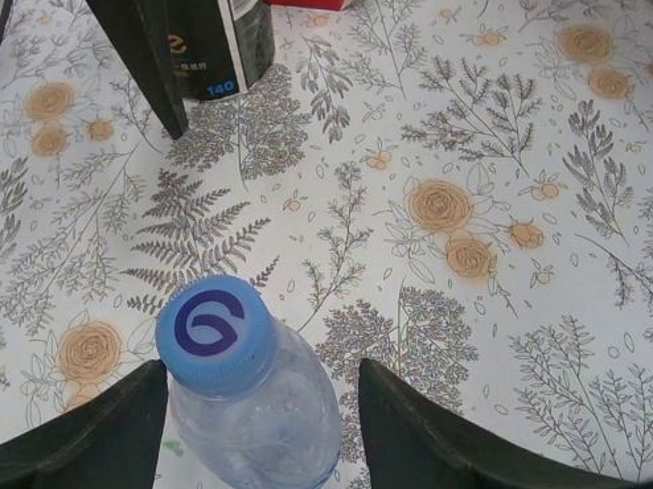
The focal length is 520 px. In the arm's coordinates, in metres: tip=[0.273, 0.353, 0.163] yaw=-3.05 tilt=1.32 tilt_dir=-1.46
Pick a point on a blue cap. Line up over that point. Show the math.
Blue cap: at (217, 336)
Where the gripper would land: (261, 372)
Error right in the image ≈ -0.010 m
Error up in the image ≈ 0.004 m
Image right, in the arm's axes = (cos(yaw), sin(yaw)) = (cos(-3.05), sin(-3.05)) = (-0.996, -0.091)
Image up, in the arm's axes = (-sin(yaw), cos(yaw)) = (0.091, -0.996)
Move = error right × image right + error up × image up = -0.010 × (-0.996, -0.091) + 0.004 × (0.091, -0.996) = (0.010, -0.003) m
Target = tip + move = (0.273, 0.353) + (0.010, -0.003) = (0.283, 0.350) m
Length of the move = √(0.010² + (-0.003)²) = 0.010 m
Lined up already (within 0.02 m)? 0.010 < 0.02, so yes
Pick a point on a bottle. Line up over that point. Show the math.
Bottle: at (253, 398)
Where the gripper would land: (261, 372)
Error right in the image ≈ -0.003 m
Error up in the image ≈ -0.005 m
Image right, in the arm's axes = (cos(yaw), sin(yaw)) = (cos(-3.05), sin(-3.05)) = (-0.996, -0.091)
Image up, in the arm's axes = (-sin(yaw), cos(yaw)) = (0.091, -0.996)
Move = error right × image right + error up × image up = -0.003 × (-0.996, -0.091) + (-0.005) × (0.091, -0.996) = (0.003, 0.005) m
Target = tip + move = (0.273, 0.353) + (0.003, 0.005) = (0.276, 0.358) m
Length of the move = √(0.003² + 0.005²) = 0.006 m
Lined up already (within 0.02 m)? 0.006 < 0.02, so yes
